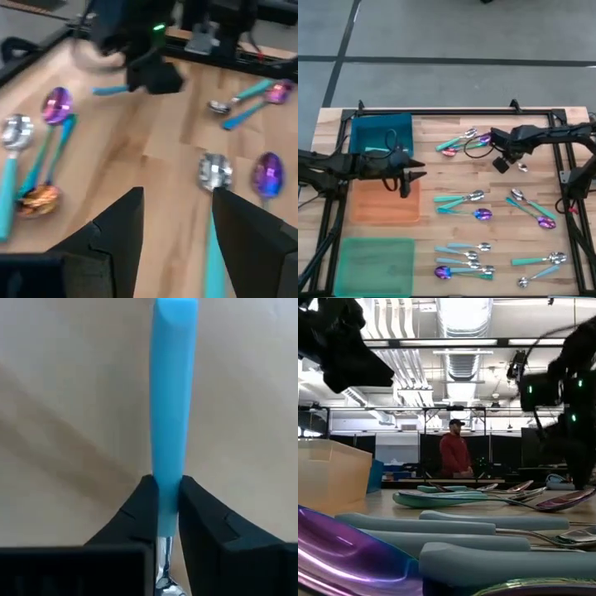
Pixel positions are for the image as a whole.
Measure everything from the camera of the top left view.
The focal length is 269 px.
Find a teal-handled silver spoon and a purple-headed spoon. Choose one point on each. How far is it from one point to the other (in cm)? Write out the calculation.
Teal-handled silver spoon: pixel (7, 169), depth ≈ 32.2 cm
Purple-headed spoon: pixel (268, 173), depth ≈ 35.4 cm
Gap in the image plane ≈ 32.8 cm
Depth gap = 35.4 - 32.2 = 3.2 cm
Distance = sqrt(gap in the image plane^2 + depth gap^2) = sqrt(32.8^2 + 3.2^2) = 33.0 cm
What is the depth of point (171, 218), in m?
0.310
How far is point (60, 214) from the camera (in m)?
0.300
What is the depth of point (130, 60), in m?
0.388
